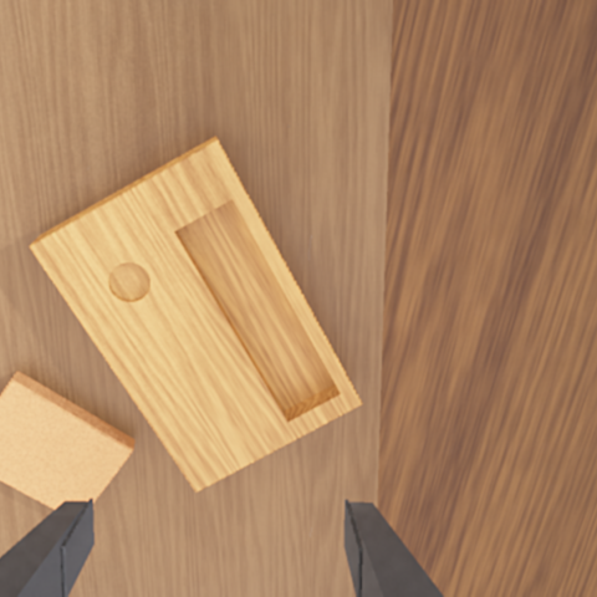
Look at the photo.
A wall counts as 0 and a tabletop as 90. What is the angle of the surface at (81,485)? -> 90 deg
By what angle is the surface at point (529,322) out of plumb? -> 90 deg
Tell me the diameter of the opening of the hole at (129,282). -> 17mm
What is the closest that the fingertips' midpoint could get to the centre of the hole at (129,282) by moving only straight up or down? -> 37mm
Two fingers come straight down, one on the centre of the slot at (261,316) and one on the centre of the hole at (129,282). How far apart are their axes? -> 57mm
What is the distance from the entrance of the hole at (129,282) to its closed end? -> 4mm
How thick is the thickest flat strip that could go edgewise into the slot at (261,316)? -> 27mm
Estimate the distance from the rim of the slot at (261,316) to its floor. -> 12mm
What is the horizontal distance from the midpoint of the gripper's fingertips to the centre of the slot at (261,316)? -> 24mm
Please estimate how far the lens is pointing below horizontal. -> 71 deg
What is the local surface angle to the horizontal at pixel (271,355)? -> 0 deg
